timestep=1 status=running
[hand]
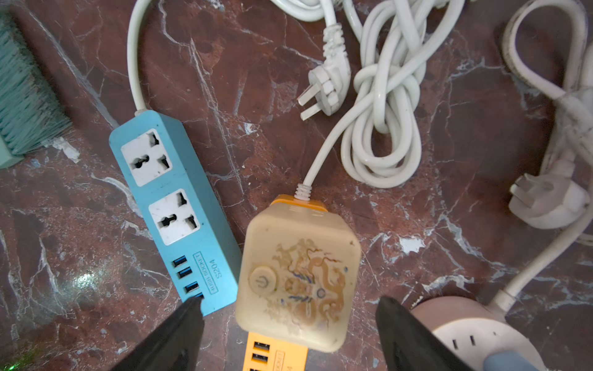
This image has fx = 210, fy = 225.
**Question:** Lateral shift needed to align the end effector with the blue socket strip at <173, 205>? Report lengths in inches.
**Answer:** 3.7 in left

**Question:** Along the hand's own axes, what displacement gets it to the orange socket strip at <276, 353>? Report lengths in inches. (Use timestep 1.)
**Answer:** 0.5 in left; 3.9 in down; 1.2 in forward

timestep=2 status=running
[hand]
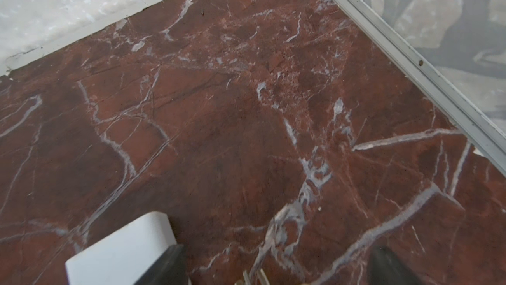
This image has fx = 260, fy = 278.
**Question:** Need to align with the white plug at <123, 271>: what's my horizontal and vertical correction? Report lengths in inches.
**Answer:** 3.2 in left; 1.8 in down

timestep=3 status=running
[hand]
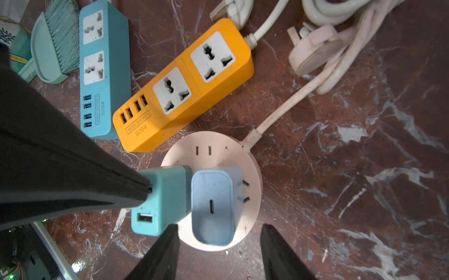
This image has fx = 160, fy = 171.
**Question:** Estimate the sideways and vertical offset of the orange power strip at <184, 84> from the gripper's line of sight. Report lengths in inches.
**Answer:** 1.4 in left; 2.6 in up

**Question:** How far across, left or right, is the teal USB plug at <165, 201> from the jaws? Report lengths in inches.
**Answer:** 1.5 in left

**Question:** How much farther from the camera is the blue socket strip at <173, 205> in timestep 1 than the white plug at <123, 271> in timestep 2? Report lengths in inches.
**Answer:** 1.2 in

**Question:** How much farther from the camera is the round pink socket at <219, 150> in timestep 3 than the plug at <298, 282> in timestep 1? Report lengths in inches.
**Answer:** 1.7 in

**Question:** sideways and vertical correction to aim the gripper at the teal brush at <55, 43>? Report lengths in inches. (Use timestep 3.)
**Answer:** 10.3 in left; 4.1 in up

